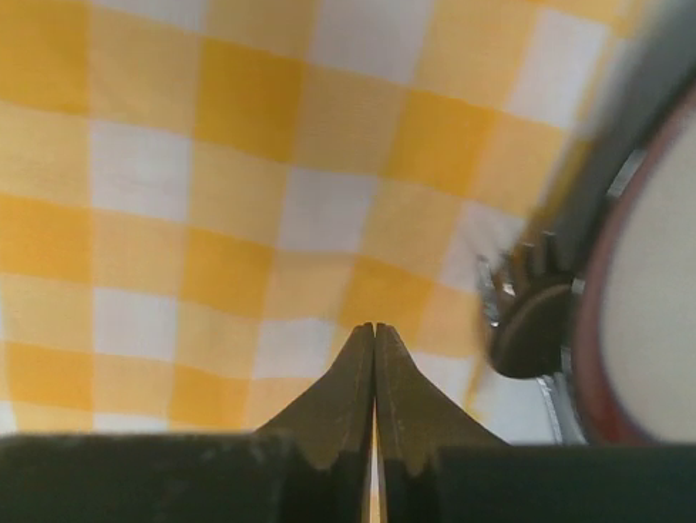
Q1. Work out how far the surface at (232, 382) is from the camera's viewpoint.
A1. 187 mm

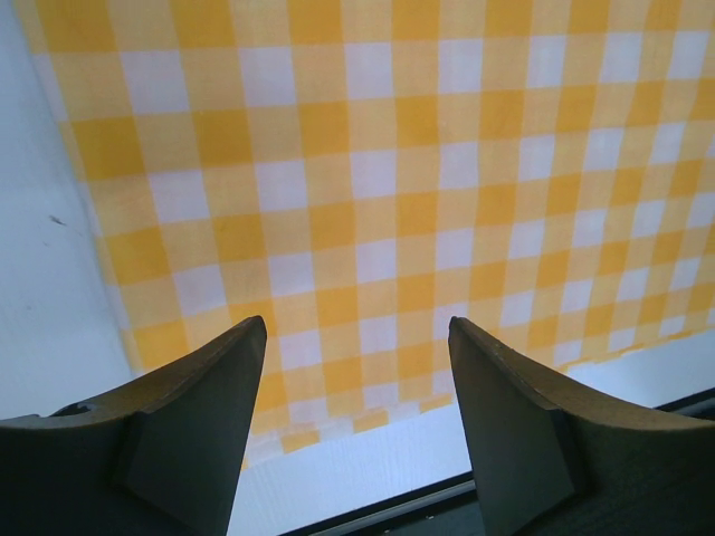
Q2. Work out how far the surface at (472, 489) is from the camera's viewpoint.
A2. 382 mm

